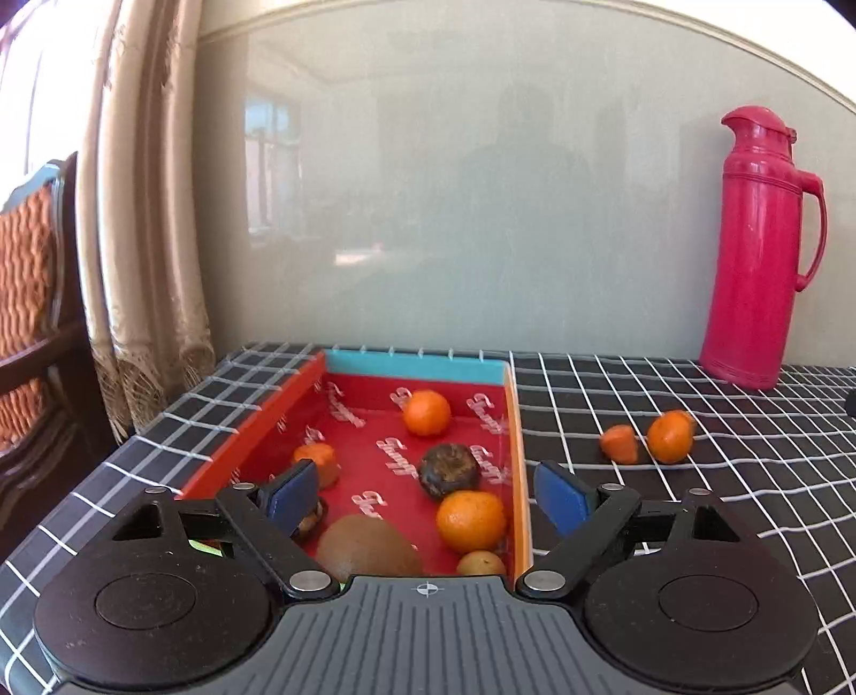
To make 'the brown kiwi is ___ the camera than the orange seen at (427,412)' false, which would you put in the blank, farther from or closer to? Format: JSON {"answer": "farther from"}
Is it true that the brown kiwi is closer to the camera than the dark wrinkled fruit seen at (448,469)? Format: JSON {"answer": "yes"}
